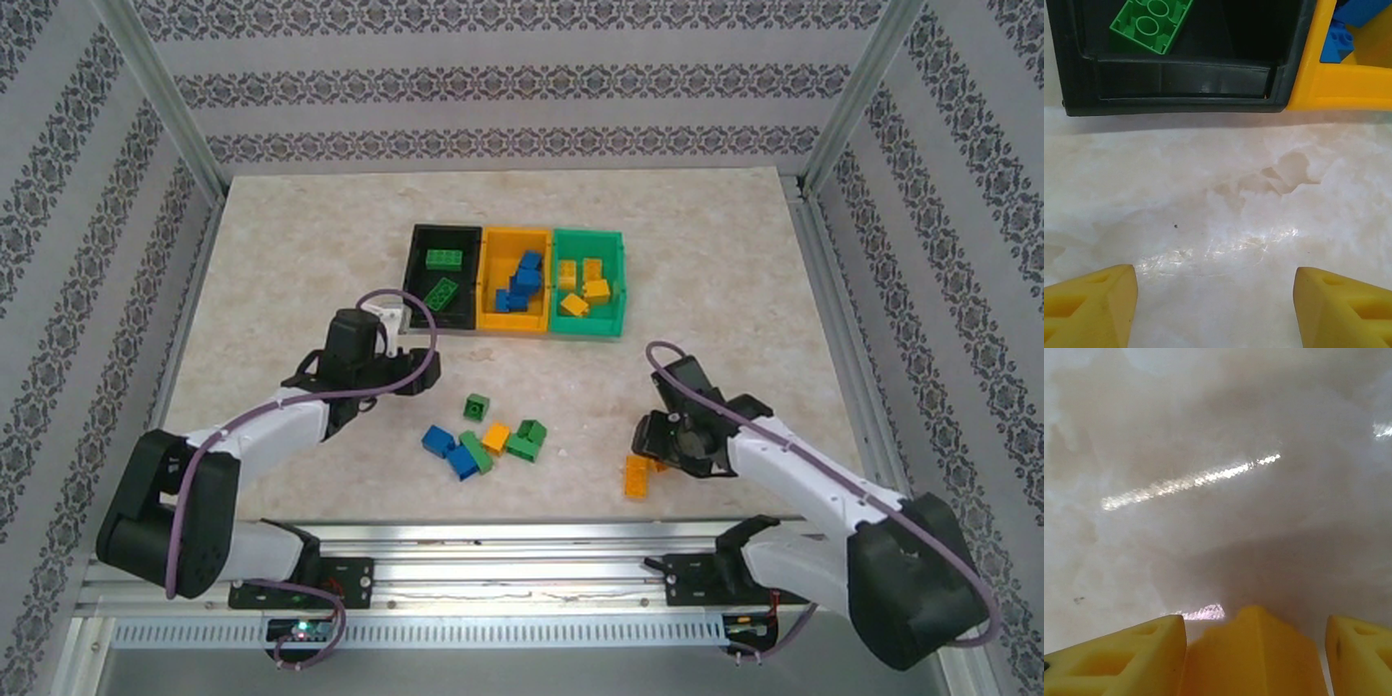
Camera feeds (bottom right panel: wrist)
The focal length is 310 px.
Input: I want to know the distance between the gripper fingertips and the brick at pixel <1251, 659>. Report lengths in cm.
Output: 1.5 cm.
